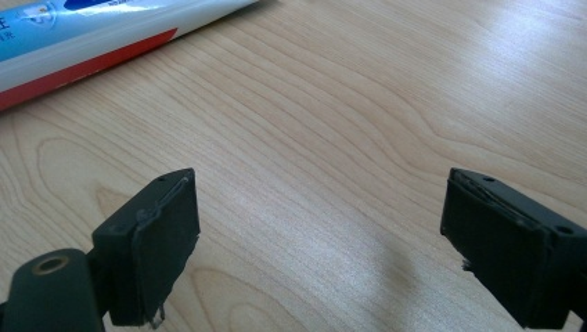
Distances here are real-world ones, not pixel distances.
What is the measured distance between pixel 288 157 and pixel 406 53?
0.105 meters

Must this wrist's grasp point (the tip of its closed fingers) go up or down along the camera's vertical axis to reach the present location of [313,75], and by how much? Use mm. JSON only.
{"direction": "up", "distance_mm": 58}

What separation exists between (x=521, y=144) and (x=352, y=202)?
95 millimetres

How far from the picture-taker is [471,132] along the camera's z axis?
6.01 inches

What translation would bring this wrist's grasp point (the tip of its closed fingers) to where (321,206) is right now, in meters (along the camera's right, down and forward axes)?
(0.004, 0.011, 0.016)

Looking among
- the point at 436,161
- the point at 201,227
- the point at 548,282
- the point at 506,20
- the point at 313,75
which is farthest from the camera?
the point at 506,20

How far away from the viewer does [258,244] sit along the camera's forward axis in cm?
12.0

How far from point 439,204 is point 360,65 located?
91 millimetres

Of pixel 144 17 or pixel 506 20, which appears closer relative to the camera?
pixel 144 17

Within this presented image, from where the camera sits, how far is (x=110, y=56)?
15.7 centimetres

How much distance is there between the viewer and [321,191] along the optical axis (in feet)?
0.435

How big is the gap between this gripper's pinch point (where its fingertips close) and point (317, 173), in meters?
0.025

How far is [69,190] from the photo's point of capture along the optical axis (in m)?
0.129

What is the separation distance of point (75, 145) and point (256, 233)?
9.7 cm

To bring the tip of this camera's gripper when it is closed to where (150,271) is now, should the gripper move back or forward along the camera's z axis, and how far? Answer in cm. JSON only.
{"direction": "back", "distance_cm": 4.7}

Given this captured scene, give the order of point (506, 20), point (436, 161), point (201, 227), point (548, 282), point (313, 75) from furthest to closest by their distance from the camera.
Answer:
point (506, 20) > point (313, 75) > point (436, 161) > point (201, 227) > point (548, 282)

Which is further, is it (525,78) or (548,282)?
(525,78)

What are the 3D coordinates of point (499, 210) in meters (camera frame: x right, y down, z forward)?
(0.049, 0.011, 0.071)

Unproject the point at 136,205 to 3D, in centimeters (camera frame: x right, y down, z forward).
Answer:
(-3.7, 0.9, 7.1)

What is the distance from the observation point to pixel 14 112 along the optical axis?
150 mm

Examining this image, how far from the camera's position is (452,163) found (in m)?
0.142

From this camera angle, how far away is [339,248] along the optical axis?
0.393 ft

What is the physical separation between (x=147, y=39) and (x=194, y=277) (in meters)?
0.129

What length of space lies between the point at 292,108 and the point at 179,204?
0.092 meters

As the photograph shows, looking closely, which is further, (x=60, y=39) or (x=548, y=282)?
(x=60, y=39)

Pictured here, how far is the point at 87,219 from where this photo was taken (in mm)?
122

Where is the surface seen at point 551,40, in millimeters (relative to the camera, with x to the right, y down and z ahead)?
(168, -81, 194)
